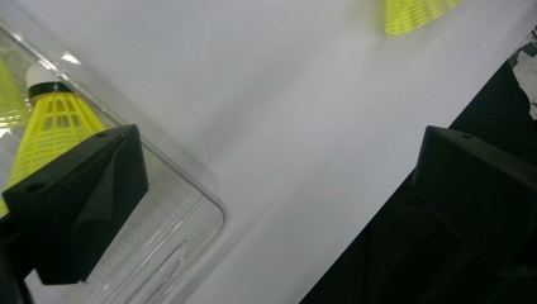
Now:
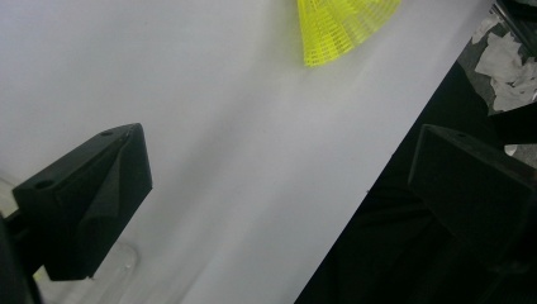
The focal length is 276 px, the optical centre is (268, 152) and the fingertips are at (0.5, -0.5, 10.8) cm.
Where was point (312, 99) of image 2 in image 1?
[383, 65]
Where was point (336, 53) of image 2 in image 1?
[410, 26]
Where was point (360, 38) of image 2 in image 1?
[435, 13]
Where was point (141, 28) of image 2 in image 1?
out of view
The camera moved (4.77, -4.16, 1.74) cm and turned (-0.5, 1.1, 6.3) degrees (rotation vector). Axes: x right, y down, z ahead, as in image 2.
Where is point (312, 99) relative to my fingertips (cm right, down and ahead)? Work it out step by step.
In image 1: (383, 65)
Lens distortion: small
Without the rotation = (383, 65) rotated by (0.5, -1.1, -6.3) degrees = (367, 51)
Disparity in x = 367 - 312 = 55 px
Pixels from centre = 367 - 268 = 99 px
Depth = (focal length * move right - pixels from centre * move ahead) / disparity = (276 * 4.77 - 99 * 1.74) / 55 = (1316.52 - 172.26) / 55 = 1144.26 / 55 = 20.8 cm
Right of the camera = (x - centre x) * depth / focal length = (312 - 268) * 20.8 / 276 = 3.3 cm
Down from the camera = (y - centre y) * depth / focal length = (99 - 152) * 20.8 / 276 = -4.0 cm
Offset = (right, down, depth) - fingertips = (3.3, -4.0, 20.8) - (0.5, -0.5, 10.8) = (2.8, -3.5, 10.0) cm
Is that point where the fingertips would close? no
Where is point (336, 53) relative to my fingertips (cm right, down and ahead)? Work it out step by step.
In image 1: (410, 26)
Lens distortion: small
Without the rotation = (410, 26) rotated by (0.5, -1.1, -6.3) degrees = (389, 10)
Disparity in x = 389 - 336 = 53 px
Pixels from centre = 389 - 268 = 121 px
Depth = (focal length * move right - pixels from centre * move ahead) / disparity = (276 * 4.77 - 121 * 1.74) / 53 = (1316.52 - 210.54) / 53 = 1105.98 / 53 = 20.9 cm
Right of the camera = (x - centre x) * depth / focal length = (336 - 268) * 20.9 / 276 = 5.1 cm
Down from the camera = (y - centre y) * depth / focal length = (53 - 152) * 20.9 / 276 = -7.5 cm
Offset = (right, down, depth) - fingertips = (5.1, -7.5, 20.9) - (0.5, -0.5, 10.8) = (4.6, -7.0, 10.1) cm
Is that point where the fingertips would close? no
